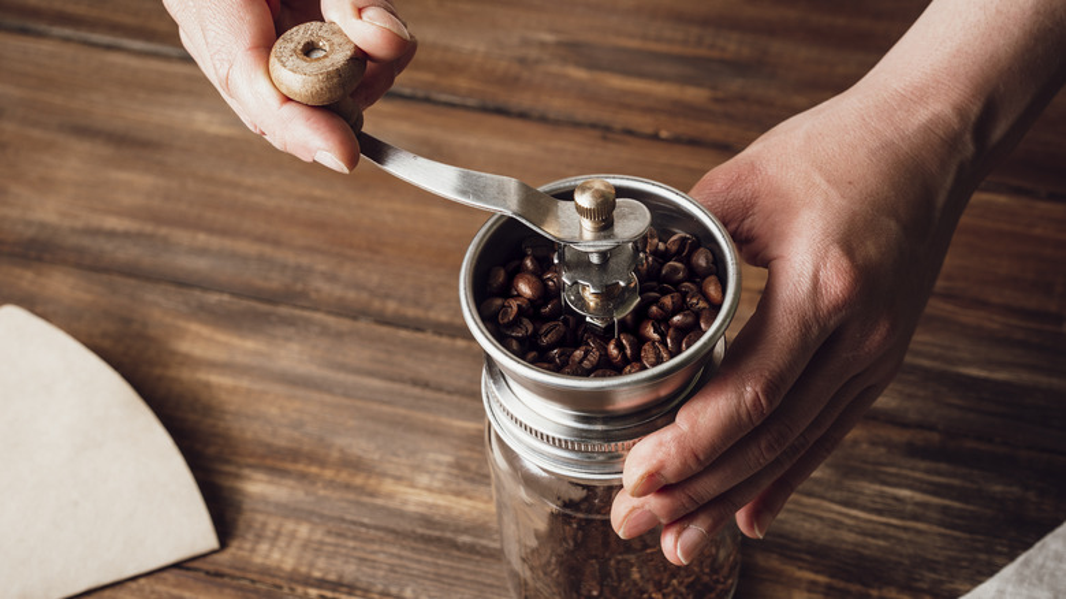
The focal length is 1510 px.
Any idea how wide the wooden knob is in inches? Reply in plain English.

1.2 in

Estimate depth: the wooden knob. Give it in inches. Reply in plain English.

Roughly 16.5 in.

Grasp planning: width of the burr grinder mechanism in inches? Reply in plain English.

I'd put it at 0.9 in.

Guess how far the burr grinder mechanism is from the lens. Give it in inches. Reply in plain English.

It's roughly 17.6 in from the lens.

What depth would a depth sensor at the camera report for the metal crank handle in inches? Reply in plain English.

About 16.6 in from the camera.

